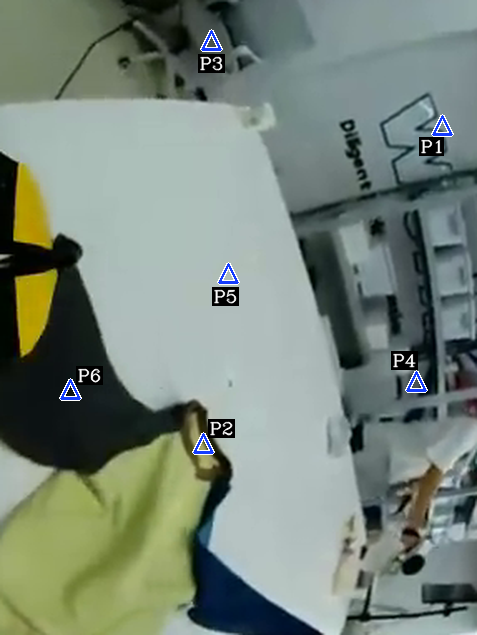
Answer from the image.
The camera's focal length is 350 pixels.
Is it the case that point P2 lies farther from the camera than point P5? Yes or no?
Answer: no
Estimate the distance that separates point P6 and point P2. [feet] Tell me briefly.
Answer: Taking depth into account, point P6 and point P2 are 0.8 feet apart.
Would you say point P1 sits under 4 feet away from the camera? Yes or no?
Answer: no
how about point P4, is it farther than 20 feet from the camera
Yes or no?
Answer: no
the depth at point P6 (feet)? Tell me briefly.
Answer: From the lens, point P6 is about 1.0 feet away.
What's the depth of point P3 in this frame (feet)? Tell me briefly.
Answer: Seen from the camera, point P3 lies at a depth of 4.8 feet.
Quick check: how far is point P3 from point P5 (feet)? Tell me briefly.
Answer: Point P3 and point P5 sit about 5.3 feet from each other.
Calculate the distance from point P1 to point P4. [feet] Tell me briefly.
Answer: Point P1 and point P4 are 7.2 feet apart.
